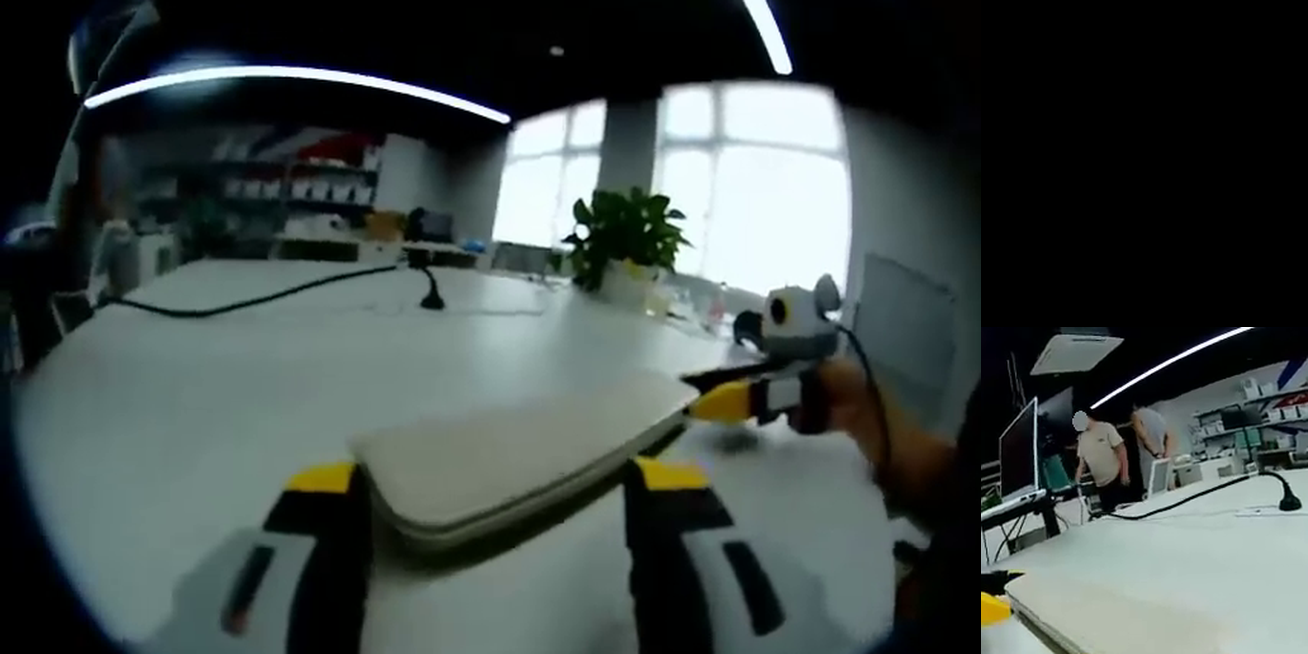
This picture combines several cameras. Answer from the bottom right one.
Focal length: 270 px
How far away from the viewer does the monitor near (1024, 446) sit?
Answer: 65.8 cm, roughly.
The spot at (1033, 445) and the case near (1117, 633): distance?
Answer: 58.1 cm
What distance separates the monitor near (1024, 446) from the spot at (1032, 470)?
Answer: The distance is about 9.0 cm.
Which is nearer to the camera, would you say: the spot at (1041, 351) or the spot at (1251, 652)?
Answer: Looks like the spot at (1251, 652).
